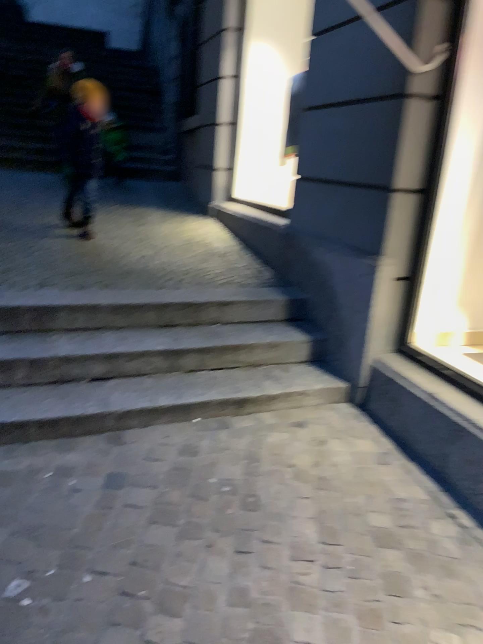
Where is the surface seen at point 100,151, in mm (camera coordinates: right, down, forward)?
(-1013, -1187, 3881)

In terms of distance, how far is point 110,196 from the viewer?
13.2 feet

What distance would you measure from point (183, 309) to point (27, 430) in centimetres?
108

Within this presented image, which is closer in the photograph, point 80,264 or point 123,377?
point 123,377

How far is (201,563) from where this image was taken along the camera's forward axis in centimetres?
163

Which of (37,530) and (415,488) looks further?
(415,488)

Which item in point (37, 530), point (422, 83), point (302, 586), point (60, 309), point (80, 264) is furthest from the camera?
point (80, 264)

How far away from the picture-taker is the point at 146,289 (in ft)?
9.84

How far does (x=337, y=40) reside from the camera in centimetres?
288

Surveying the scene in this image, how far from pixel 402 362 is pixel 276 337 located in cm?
66

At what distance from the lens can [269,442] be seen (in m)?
2.37

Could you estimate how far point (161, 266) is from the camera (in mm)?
3770

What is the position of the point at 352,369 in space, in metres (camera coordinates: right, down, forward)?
(0.58, 0.28, 2.77)

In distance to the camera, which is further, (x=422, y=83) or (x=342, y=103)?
(x=342, y=103)

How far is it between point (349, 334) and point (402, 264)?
450 millimetres

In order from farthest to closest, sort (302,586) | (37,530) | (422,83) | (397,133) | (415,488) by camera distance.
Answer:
1. (397,133)
2. (422,83)
3. (415,488)
4. (37,530)
5. (302,586)

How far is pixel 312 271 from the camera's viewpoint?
9.05 feet

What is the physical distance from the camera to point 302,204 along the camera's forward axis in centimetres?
284

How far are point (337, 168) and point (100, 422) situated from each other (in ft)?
5.54

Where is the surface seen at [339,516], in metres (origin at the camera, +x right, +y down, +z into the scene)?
(0.36, 0.72, 1.92)

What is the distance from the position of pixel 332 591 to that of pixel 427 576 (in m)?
0.34

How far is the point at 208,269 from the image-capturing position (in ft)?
12.3

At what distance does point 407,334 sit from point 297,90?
148cm
